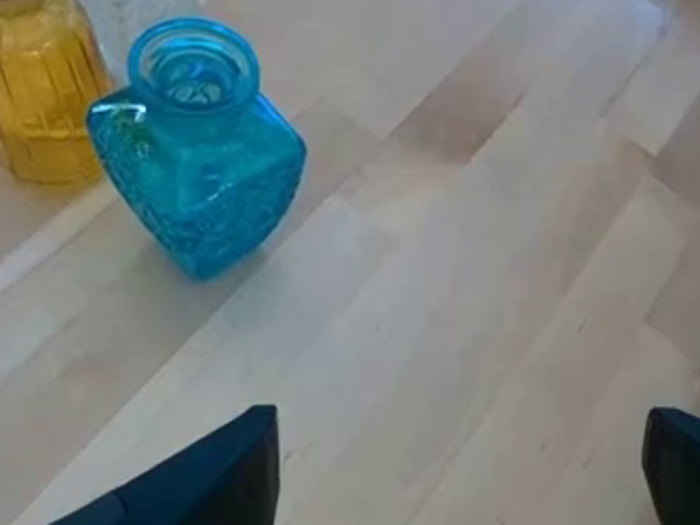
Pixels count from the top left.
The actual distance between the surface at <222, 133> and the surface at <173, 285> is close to 11.0 centimeters.
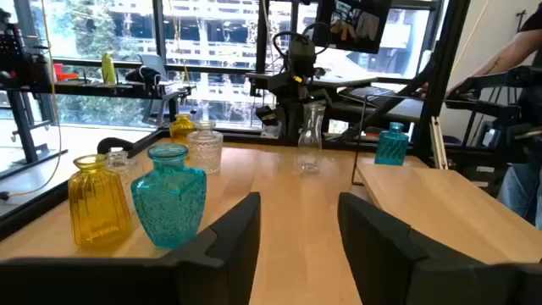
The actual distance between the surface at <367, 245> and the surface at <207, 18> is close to 350.8 centimeters.
